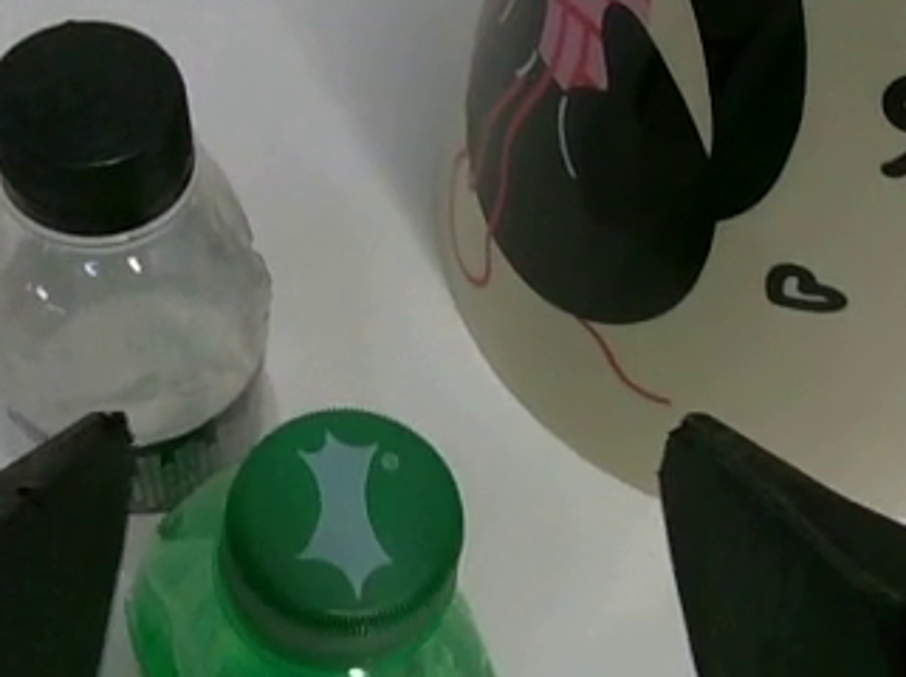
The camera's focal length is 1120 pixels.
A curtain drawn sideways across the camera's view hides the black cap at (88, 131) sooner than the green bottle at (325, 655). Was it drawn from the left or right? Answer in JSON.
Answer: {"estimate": "left"}
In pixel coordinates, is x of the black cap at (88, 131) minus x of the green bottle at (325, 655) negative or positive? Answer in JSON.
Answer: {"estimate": "negative"}
